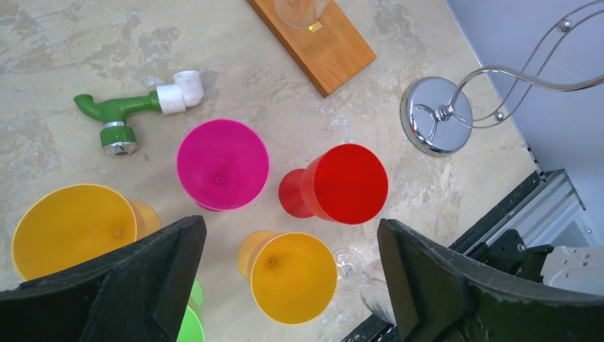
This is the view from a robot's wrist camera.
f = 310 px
Q: Tell me how far into the scene pixel column 40, row 164 sits, measured from the camera.
[1] 18 centimeters [2] 37 centimeters
A: 2
Q: Tell me how far into the scene pixel column 382, row 292 sits, measured from the camera.
[1] 432 centimeters [2] 205 centimeters [3] 46 centimeters [4] 97 centimeters
A: 3
Q: Give the 3D distance separating pixel column 139, row 21 and pixel column 40, row 164.
[1] 23 centimeters [2] 15 centimeters [3] 10 centimeters
A: 1
Q: Quick one: pixel column 389, row 326 nearer the lens than pixel column 92, row 241?
[1] No [2] Yes
A: 1
Q: Tell me the distance from the viewpoint to pixel column 187, row 181.
[1] 20 centimeters [2] 29 centimeters [3] 41 centimeters
A: 2
